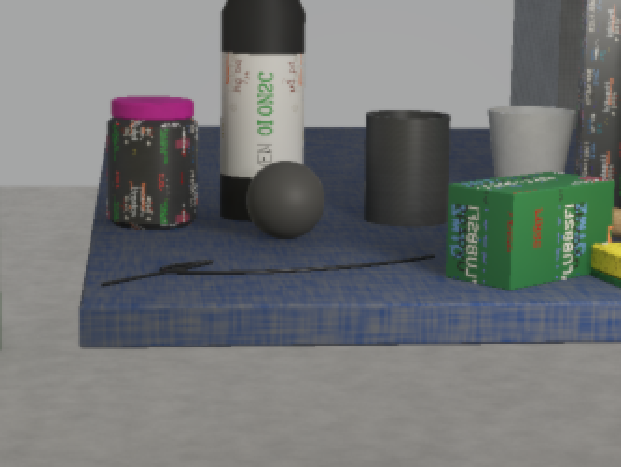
Comparing how far the box at (526,228) and the cup at (530,139) are from the camera, the farther is the cup.
Point (605,47) appears at a camera distance of 1.56 meters.
A straight line from the box at (526,228) to the cup at (530,139) would be 0.41 meters long.
